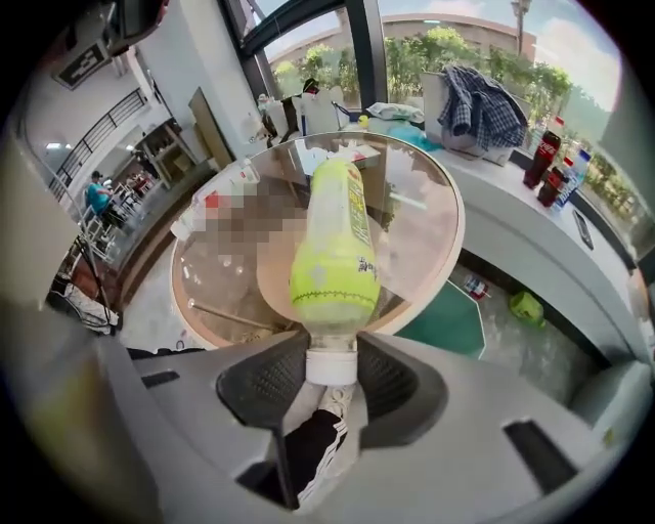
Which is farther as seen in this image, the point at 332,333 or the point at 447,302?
the point at 447,302

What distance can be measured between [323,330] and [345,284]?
0.037m

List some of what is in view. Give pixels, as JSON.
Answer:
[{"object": "curved white counter", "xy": [532, 230]}]

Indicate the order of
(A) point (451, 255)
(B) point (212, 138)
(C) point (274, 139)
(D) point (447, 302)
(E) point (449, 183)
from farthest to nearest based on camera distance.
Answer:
(B) point (212, 138), (C) point (274, 139), (D) point (447, 302), (E) point (449, 183), (A) point (451, 255)

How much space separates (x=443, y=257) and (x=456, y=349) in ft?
0.896

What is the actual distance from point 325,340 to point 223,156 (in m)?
1.901

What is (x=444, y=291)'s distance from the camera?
297 millimetres

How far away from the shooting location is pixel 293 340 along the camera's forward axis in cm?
9.4

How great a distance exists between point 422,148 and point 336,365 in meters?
0.583

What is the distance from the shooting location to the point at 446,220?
180mm

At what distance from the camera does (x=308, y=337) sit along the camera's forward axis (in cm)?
10.4

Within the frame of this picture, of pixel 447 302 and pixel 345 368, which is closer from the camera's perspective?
pixel 345 368

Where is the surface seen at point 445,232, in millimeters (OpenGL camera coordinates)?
(144, 32, -170)

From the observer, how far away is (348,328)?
10.3cm

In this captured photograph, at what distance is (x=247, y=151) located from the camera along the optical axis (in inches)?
37.62

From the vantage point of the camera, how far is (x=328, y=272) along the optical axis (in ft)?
0.342

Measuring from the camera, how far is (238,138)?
0.874 metres

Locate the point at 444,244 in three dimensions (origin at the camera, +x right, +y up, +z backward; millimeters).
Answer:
(134, 17, -161)
